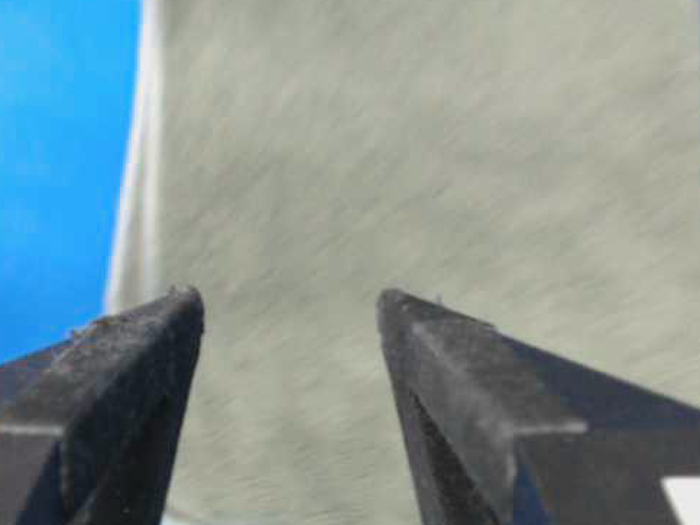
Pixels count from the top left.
**Compute the norm of the vector from the point at (347, 363) to the point at (307, 394). In m, please.**
0.019 m.

**Estimate depth: the towel at (421, 169). In m, please.**
0.385 m.

**Distance of the point at (307, 394) from camera < 0.2 m?**
No.

